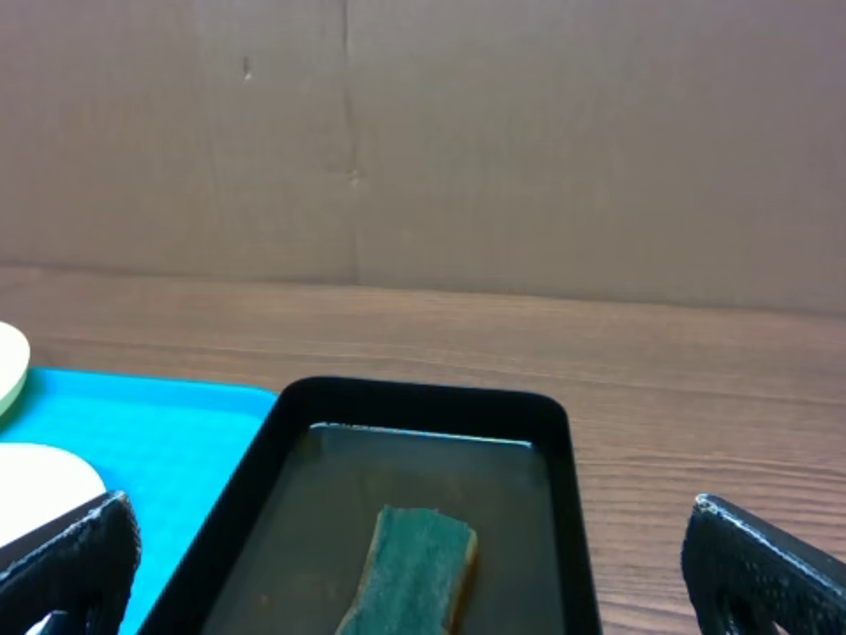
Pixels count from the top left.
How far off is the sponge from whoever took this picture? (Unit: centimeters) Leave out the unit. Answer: 27.1
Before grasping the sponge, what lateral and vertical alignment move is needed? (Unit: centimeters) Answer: right 0.0, down 15.1
